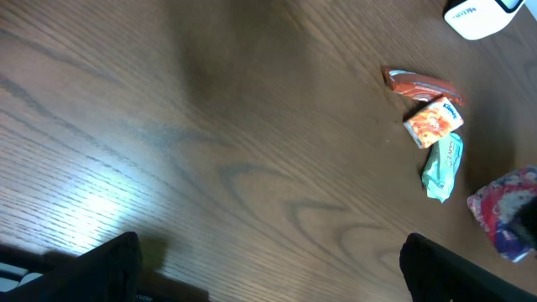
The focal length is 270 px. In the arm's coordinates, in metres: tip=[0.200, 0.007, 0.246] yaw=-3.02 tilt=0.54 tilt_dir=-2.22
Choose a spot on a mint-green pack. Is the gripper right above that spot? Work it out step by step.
Mint-green pack: pixel (442, 164)
Going straight down, the gripper lands at: (187, 163)
Offset right in the picture ≈ 0.395 m
Offset up in the picture ≈ -0.011 m
Picture right, in the arm's axes = (cos(yaw), sin(yaw)) = (cos(-3.02), sin(-3.02)) = (-0.993, -0.121)
Picture up, in the arm's axes = (-sin(yaw), cos(yaw)) = (0.121, -0.993)
Move = offset right · picture right + offset up · picture up = 0.395 · (-0.993, -0.121) + (-0.011) · (0.121, -0.993) = (-0.394, -0.037) m
Target = tip + move = (0.200, 0.007) + (-0.394, -0.037) = (-0.194, -0.030) m
Distance to move = √((-0.394)² + (-0.037)²) = 0.396 m
Lined up (within 0.02 m)? 0.396 ≥ 0.02, so no
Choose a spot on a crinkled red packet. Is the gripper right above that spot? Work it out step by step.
Crinkled red packet: pixel (420, 87)
Going straight down, the gripper lands at: (187, 163)
Offset right in the picture ≈ 0.340 m
Offset up in the picture ≈ 0.110 m
Picture right, in the arm's axes = (cos(yaw), sin(yaw)) = (cos(-3.02), sin(-3.02)) = (-0.993, -0.121)
Picture up, in the arm's axes = (-sin(yaw), cos(yaw)) = (0.121, -0.993)
Move = offset right · picture right + offset up · picture up = 0.340 · (-0.993, -0.121) + 0.110 · (0.121, -0.993) = (-0.324, -0.150) m
Target = tip + move = (0.200, 0.007) + (-0.324, -0.150) = (-0.124, -0.143) m
Distance to move = √((-0.324)² + (-0.150)²) = 0.357 m
Lined up (within 0.02 m)? 0.357 ≥ 0.02, so no
